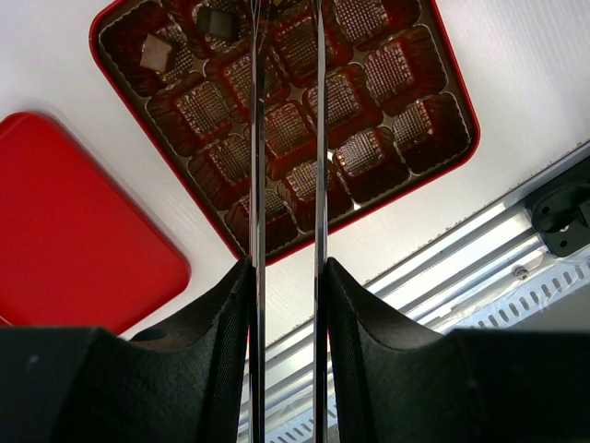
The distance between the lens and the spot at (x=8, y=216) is 29.3 centimetres.
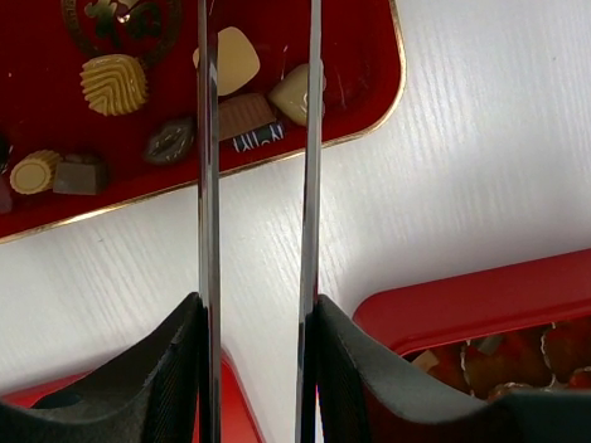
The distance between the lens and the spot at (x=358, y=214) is 27.1 centimetres.
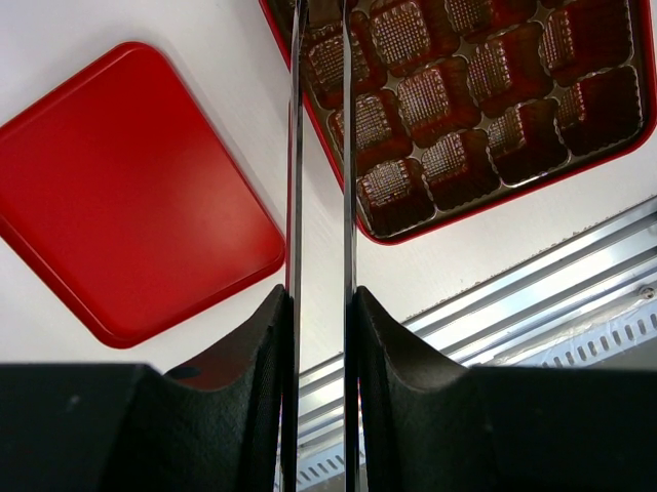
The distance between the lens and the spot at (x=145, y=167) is 29.0 centimetres.
